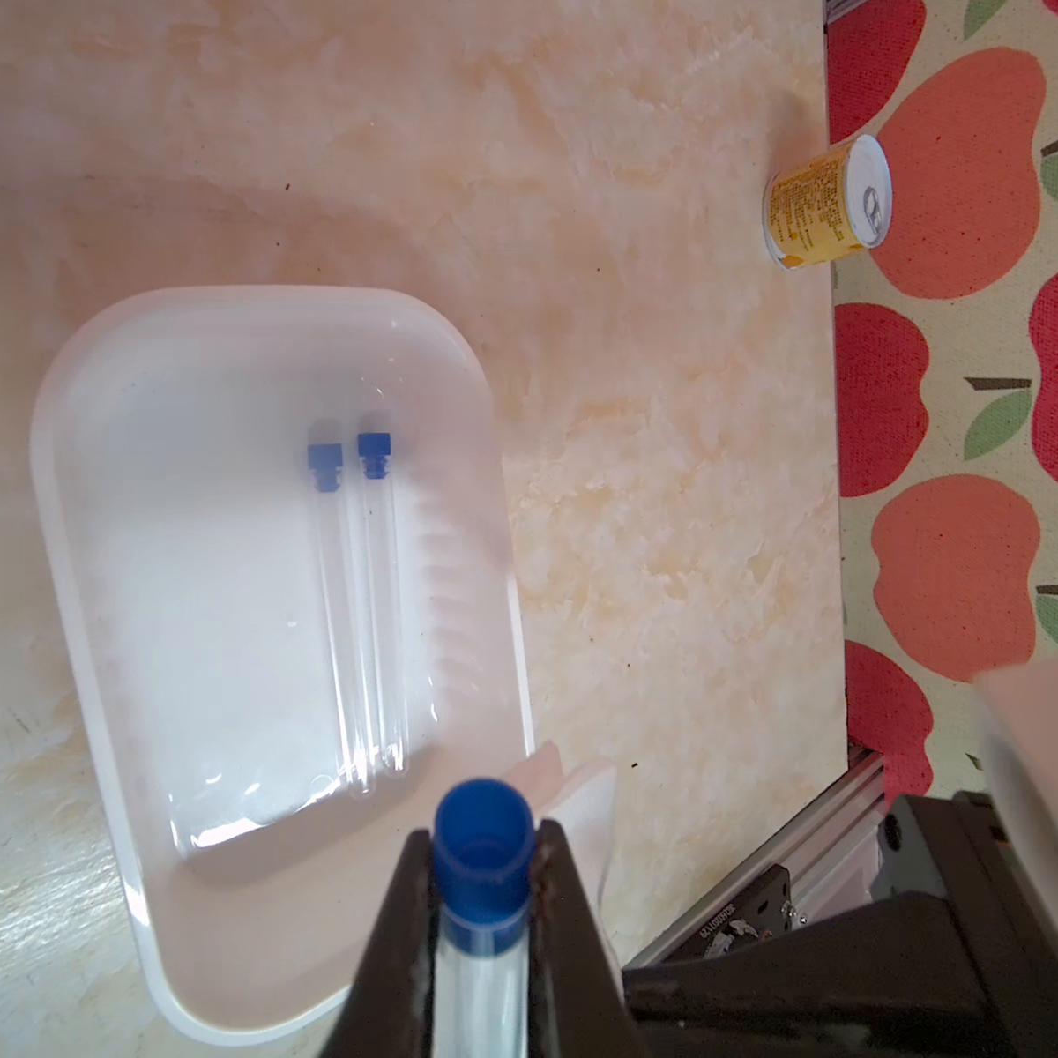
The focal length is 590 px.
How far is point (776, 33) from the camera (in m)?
0.479
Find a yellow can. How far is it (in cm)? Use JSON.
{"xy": [824, 201], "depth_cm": 44.0}
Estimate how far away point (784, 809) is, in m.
0.530
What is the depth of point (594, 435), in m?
0.380
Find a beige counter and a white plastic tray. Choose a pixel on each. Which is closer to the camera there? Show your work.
Beige counter: pixel (637, 457), depth ≈ 40.4 cm
White plastic tray: pixel (46, 477), depth ≈ 16.6 cm
Compare the depths: 16.6 < 40.4
Closer to the camera: white plastic tray
